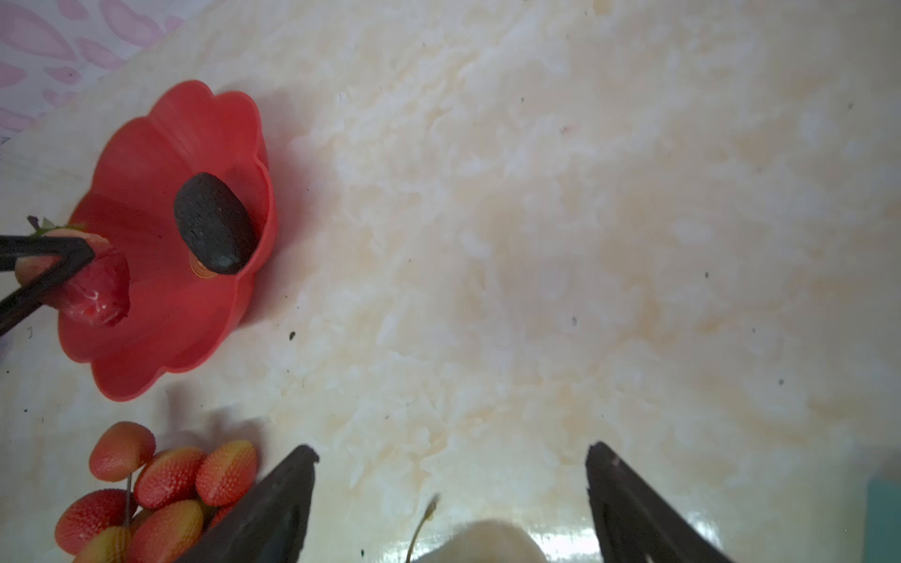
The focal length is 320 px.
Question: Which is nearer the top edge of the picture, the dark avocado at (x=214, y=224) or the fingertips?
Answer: The dark avocado at (x=214, y=224).

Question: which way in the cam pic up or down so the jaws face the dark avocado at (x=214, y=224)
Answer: Up.

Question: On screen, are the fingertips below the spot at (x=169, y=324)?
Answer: Yes.

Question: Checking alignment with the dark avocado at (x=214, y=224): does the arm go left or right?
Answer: Left.

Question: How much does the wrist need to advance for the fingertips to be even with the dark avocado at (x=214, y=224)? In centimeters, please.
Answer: 18.2 cm.

